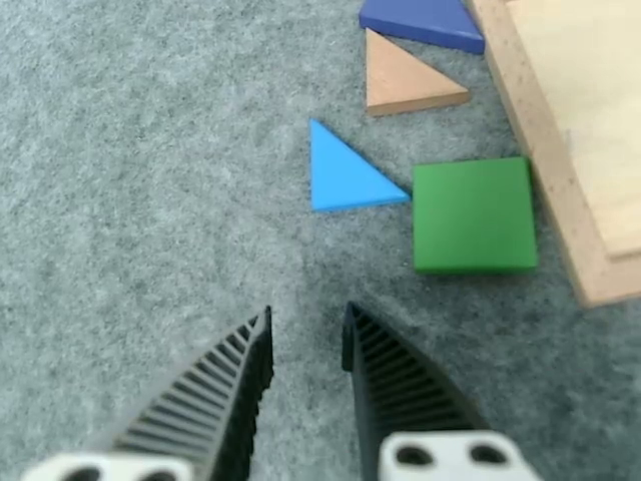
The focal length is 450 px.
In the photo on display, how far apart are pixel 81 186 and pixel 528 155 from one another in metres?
0.158

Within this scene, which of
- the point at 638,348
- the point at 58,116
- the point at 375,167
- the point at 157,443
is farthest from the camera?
the point at 58,116

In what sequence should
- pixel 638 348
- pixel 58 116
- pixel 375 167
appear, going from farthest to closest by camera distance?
pixel 58 116 → pixel 375 167 → pixel 638 348

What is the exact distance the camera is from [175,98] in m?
0.172

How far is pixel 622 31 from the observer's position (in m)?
0.134

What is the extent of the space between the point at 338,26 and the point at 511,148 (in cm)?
7.5

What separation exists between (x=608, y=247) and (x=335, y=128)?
88mm

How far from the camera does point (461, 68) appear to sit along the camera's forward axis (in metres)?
0.145

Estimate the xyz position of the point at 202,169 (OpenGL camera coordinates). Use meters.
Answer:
(-0.041, 0.025, -0.162)

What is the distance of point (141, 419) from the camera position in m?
0.085

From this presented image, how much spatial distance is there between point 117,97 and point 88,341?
0.094 m

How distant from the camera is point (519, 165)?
0.128 m

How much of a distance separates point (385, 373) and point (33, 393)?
131 millimetres

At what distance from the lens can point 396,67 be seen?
149 mm

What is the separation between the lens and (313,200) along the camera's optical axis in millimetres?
144

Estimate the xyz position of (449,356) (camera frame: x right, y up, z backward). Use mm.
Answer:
(36, -32, -126)

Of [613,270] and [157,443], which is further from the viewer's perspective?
[613,270]

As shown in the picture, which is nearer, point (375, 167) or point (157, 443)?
point (157, 443)

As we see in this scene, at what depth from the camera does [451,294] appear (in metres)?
0.130

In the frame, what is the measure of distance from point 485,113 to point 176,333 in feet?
0.396

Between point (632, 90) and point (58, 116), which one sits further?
point (58, 116)

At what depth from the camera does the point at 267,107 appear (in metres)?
0.161

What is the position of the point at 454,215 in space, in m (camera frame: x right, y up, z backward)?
(0.039, 0.007, -0.129)
